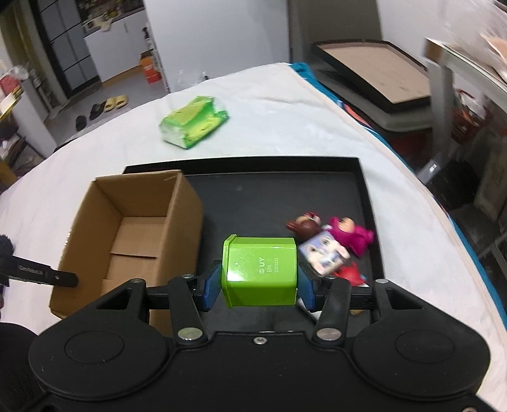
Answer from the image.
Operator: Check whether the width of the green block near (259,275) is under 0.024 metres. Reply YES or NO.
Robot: NO
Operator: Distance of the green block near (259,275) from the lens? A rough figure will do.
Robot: 0.12 metres
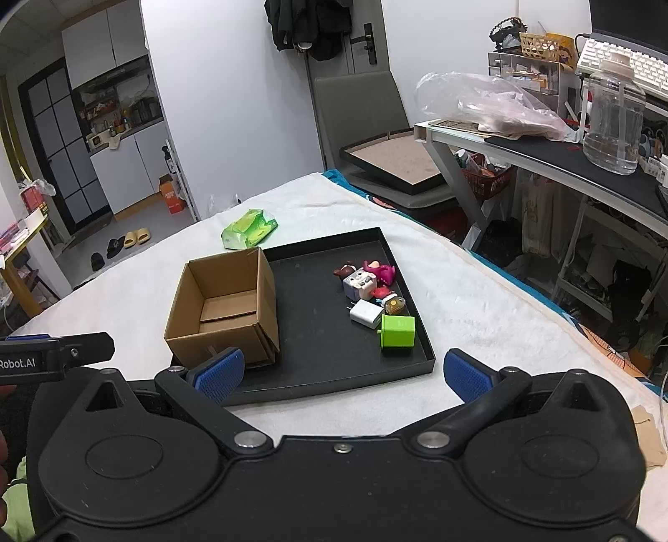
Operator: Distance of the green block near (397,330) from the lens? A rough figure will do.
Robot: 0.42 metres
